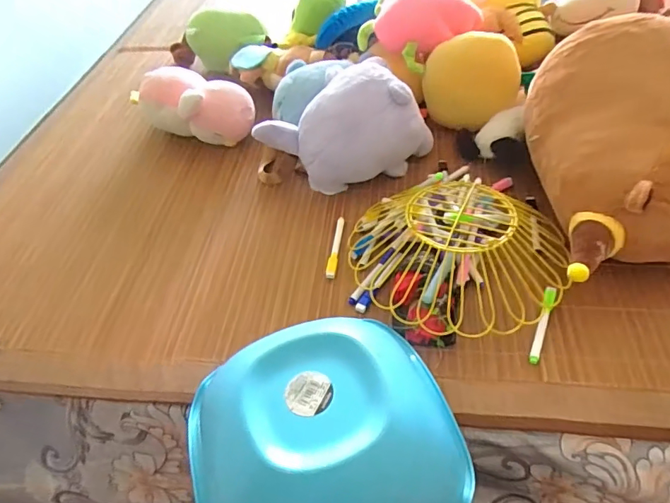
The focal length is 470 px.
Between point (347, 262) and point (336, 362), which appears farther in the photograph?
point (347, 262)

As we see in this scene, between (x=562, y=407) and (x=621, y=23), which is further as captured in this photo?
(x=621, y=23)

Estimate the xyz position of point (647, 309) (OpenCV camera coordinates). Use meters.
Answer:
(0.378, 0.070, 0.574)

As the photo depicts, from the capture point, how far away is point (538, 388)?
1.706 feet

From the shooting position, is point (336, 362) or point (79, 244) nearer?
point (336, 362)

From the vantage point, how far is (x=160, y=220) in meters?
0.77

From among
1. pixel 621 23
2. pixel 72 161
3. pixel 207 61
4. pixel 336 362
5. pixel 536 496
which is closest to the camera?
pixel 336 362

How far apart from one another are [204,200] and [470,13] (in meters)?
0.55

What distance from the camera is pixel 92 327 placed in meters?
0.63

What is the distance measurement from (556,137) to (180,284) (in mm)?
549

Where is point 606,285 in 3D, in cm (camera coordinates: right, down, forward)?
(34.4, 4.4, 60.1)

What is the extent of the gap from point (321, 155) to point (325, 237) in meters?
0.12

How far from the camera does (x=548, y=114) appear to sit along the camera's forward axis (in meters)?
0.64

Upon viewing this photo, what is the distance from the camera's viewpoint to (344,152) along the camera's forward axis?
699mm

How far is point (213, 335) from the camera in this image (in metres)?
0.60

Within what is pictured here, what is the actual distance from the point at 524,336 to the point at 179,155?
0.66 m

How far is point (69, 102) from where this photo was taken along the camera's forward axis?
3.472 ft

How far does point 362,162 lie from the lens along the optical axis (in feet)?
2.35

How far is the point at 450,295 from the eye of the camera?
561mm

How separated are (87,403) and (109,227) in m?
0.31

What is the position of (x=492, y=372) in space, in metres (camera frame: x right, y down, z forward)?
(0.179, 0.138, 0.540)

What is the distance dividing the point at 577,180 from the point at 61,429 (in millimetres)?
726

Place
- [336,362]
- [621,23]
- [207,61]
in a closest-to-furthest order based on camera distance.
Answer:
[336,362] → [621,23] → [207,61]
